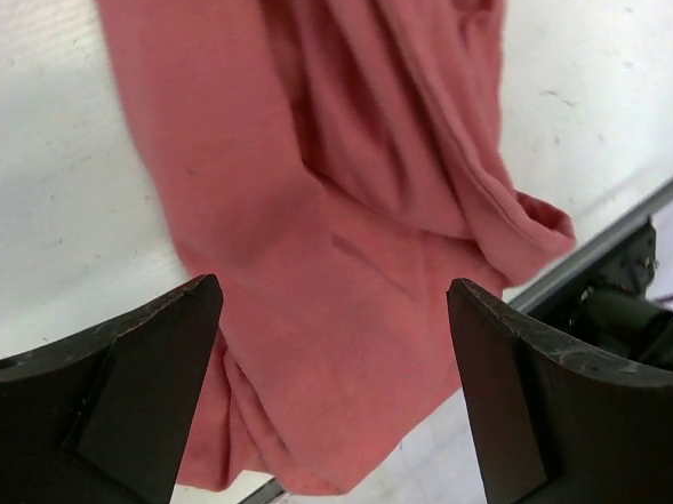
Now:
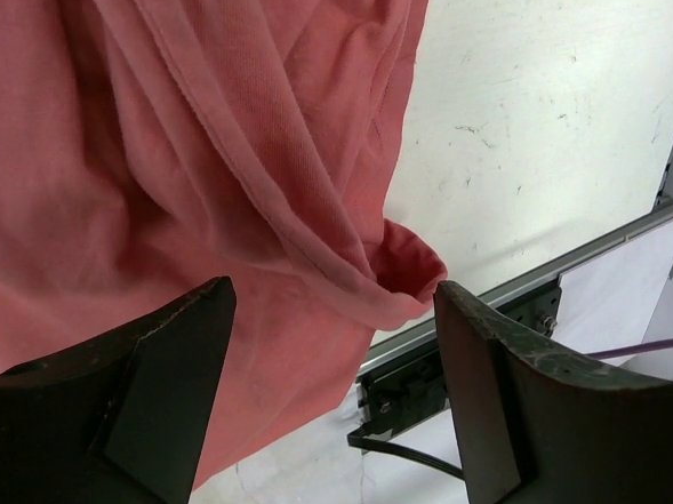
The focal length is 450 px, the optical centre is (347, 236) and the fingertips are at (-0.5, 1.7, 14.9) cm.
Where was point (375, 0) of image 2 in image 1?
out of view
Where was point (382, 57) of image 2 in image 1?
[490, 39]
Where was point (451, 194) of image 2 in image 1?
[545, 155]
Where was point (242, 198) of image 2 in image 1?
[437, 163]
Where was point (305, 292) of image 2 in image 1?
[450, 257]
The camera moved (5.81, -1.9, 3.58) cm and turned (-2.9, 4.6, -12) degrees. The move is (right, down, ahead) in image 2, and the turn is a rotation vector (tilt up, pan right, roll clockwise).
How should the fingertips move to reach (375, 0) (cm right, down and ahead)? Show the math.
Same point in image 1: out of view, so can't triangulate
Depth by eye ≈ 17.3 cm
Right of the camera = (x - centre x) · depth / focal length = (375 - 347) · 17.3 / 450 = 1.1 cm
Down from the camera = (y - centre y) · depth / focal length = (0 - 236) · 17.3 / 450 = -9.1 cm
Offset = (right, down, depth) - fingertips = (1.1, -9.1, 17.3) - (-0.5, 1.7, 14.9) = (1.6, -10.8, 2.4) cm
Would closing now pinch that exact spot? no
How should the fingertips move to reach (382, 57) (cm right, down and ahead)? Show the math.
Same point in image 1: (490, 39)
Lens distortion: small
With the camera's turn undone = (490, 39) rotated by (2.9, -4.6, 12) degrees = (494, 47)
Disparity in x = 494 - 382 = 112 px
Pixels from centre = 494 - 347 = 147 px
Depth = (focal length · move right - pixels from centre · move ahead) / disparity = (450 · 5.81 - 147 · 3.58) / 112 = (2614.5 - 526.26) / 112 = 2088.24 / 112 = 18.6 cm
Right of the camera = (x - centre x) · depth / focal length = (382 - 347) · 18.6 / 450 = 1.4 cm
Down from the camera = (y - centre y) · depth / focal length = (57 - 236) · 18.6 / 450 = -7.4 cm
Offset = (right, down, depth) - fingertips = (1.4, -7.4, 18.6) - (-0.5, 1.7, 14.9) = (1.9, -9.1, 3.7) cm
Would closing now pinch that exact spot? no
